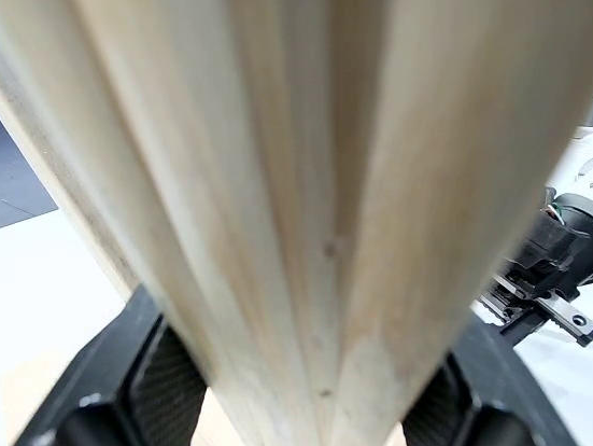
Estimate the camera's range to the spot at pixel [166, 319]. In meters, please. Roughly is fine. 0.06
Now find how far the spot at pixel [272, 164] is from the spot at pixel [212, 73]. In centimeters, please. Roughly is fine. 1
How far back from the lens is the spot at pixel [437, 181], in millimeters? 38
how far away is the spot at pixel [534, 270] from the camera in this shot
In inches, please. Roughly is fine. 7
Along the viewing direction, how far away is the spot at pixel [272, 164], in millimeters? 38
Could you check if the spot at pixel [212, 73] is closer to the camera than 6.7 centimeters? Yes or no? yes
